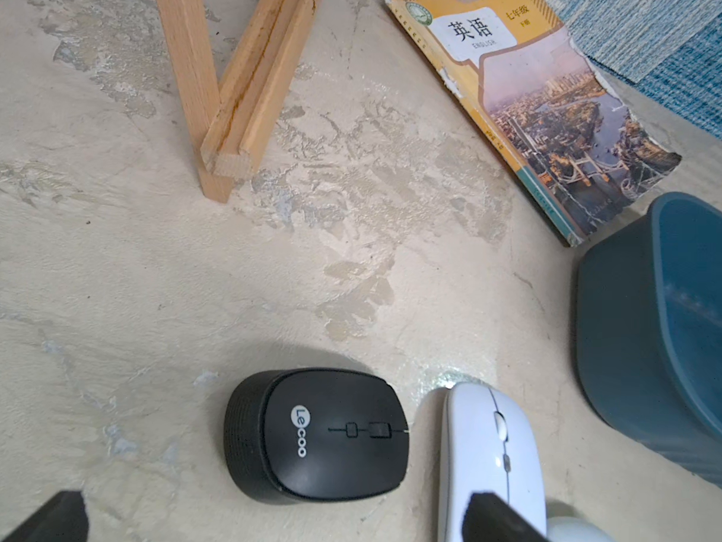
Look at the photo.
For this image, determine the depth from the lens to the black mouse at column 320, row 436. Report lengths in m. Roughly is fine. 0.18 m
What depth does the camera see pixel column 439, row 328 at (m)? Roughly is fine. 0.27 m
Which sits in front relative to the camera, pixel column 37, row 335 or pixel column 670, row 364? pixel column 37, row 335
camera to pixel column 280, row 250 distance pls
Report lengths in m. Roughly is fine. 0.24 m
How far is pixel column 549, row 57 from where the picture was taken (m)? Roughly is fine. 0.45 m
